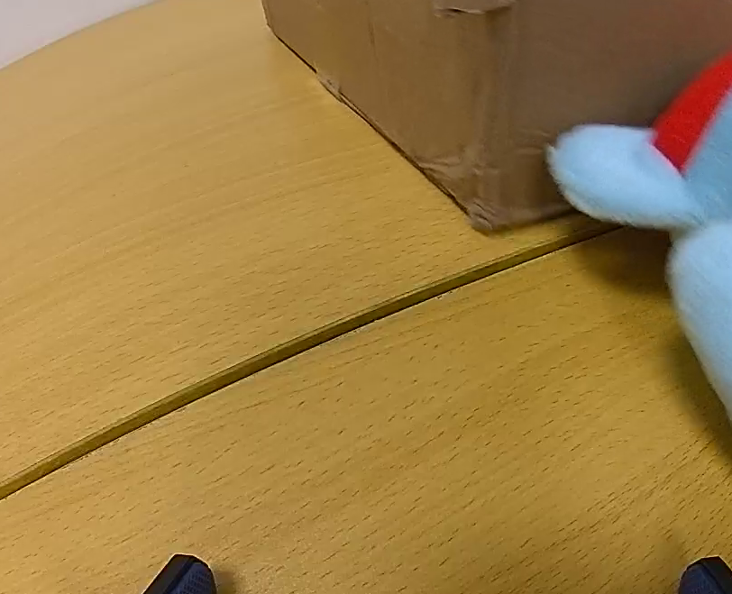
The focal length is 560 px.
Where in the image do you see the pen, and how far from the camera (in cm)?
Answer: No pen in this image.
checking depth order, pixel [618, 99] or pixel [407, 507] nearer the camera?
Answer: Pixel [407, 507].
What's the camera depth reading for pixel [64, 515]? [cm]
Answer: Approximately 12.9 cm.
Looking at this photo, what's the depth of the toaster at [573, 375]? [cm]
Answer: Not found.
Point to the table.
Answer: [141, 284]
